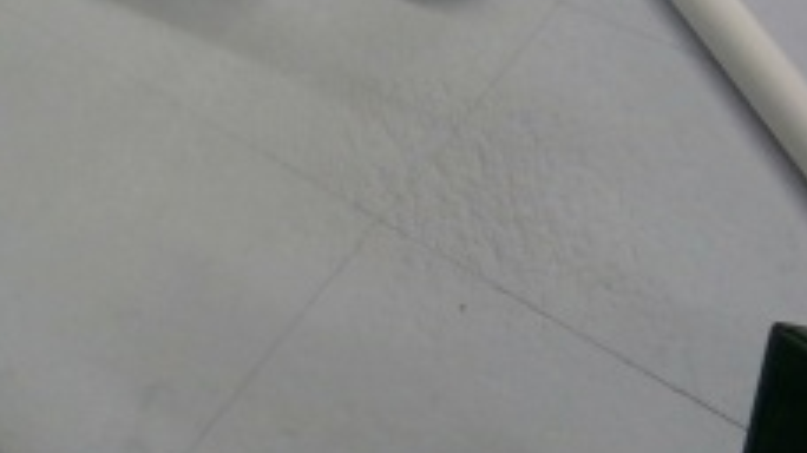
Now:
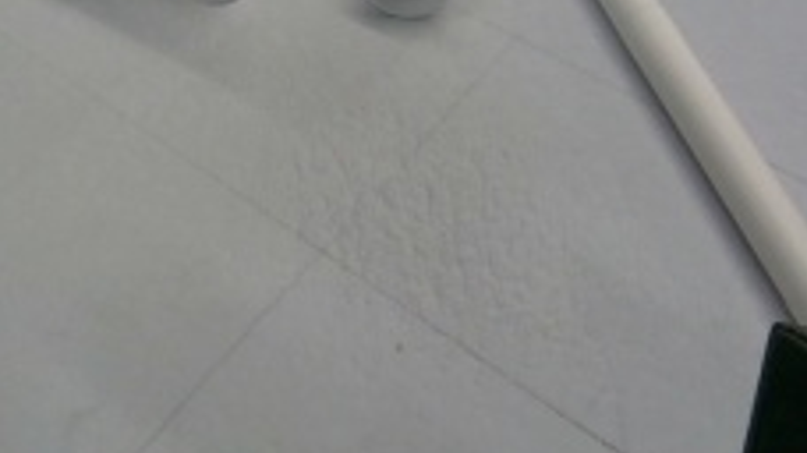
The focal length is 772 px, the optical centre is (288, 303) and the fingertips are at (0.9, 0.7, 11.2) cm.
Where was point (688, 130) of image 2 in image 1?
[742, 78]
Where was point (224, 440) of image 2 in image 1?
[296, 405]
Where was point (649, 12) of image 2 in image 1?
out of view
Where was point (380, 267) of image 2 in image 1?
[438, 231]
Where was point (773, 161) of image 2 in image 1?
out of view
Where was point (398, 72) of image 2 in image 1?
[442, 44]
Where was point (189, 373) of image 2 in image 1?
[257, 343]
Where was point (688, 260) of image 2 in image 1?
[750, 206]
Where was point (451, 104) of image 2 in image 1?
[498, 70]
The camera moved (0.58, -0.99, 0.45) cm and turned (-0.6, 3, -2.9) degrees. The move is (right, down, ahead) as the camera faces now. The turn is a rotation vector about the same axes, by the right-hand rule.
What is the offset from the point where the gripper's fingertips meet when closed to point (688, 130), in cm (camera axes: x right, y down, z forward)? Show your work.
In image 1: (742, 78)
Lens distortion: small
With the camera's turn undone = (742, 78) rotated by (0.6, -3, 2.9) degrees = (701, 98)
Shift in y = 98 - 130 = -32 px
Pixels from centre = 98 - 303 = -205 px
Depth = (focal length · move down - pixels from centre · move ahead) / shift = (772 · (-0.99) - (-205) · 0.45) / (-32) = (-764.28 - (-92.25)) / (-32) = -672.03 / (-32) = 21.0 cm
Right of the camera = (x - centre x) · depth / focal length = (688 - 288) · 21.0 / 772 = 10.9 cm
Down from the camera = (y - centre y) · depth / focal length = (130 - 303) · 21.0 / 772 = -4.7 cm
From the fingertips = (right, down, depth) - fingertips = (10.9, -4.7, 21.0) - (0.9, 0.7, 11.2) = (10.0, -5.4, 9.8) cm
Between the fingers? no
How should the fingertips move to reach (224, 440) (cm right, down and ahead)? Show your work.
In image 1: (296, 405)
Lens distortion: small
With the camera's turn undone = (296, 405) rotated by (0.6, -3, 2.9) degrees = (251, 396)
Shift in y = 396 - 440 = -44 px
Pixels from centre = 396 - 303 = 93 px
Depth = (focal length · move down - pixels from centre · move ahead) / shift = (772 · (-0.99) - 93 · 0.45) / (-44) = (-764.28 - 41.85) / (-44) = -806.13 / (-44) = 18.3 cm
Right of the camera = (x - centre x) · depth / focal length = (224 - 288) · 18.3 / 772 = -1.5 cm
Down from the camera = (y - centre y) · depth / focal length = (440 - 303) · 18.3 / 772 = 3.2 cm
From the fingertips = (right, down, depth) - fingertips = (-1.5, 3.2, 18.3) - (0.9, 0.7, 11.2) = (-2.4, 2.5, 7.1) cm
Between the fingers? no
